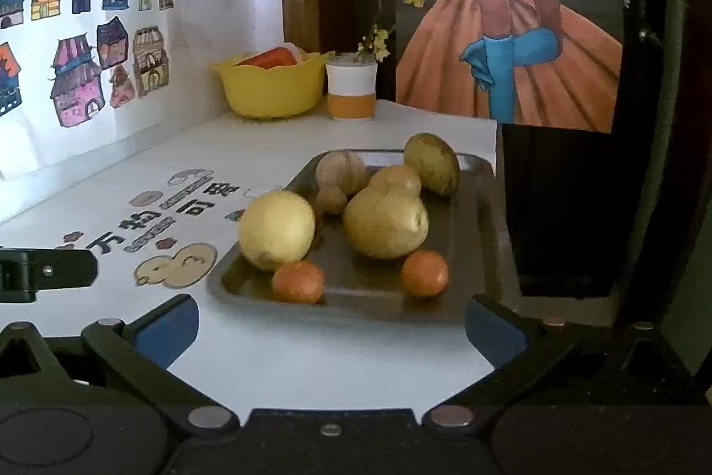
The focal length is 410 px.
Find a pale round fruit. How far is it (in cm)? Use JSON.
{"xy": [276, 230], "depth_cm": 27.9}
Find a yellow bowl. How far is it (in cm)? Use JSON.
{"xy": [258, 93], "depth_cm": 64.3}
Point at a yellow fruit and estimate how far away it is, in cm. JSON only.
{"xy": [429, 155], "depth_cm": 39.3}
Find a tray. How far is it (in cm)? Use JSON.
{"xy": [466, 222], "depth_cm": 34.8}
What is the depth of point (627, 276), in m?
1.003
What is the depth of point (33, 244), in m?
0.333
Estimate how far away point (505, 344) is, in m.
0.094
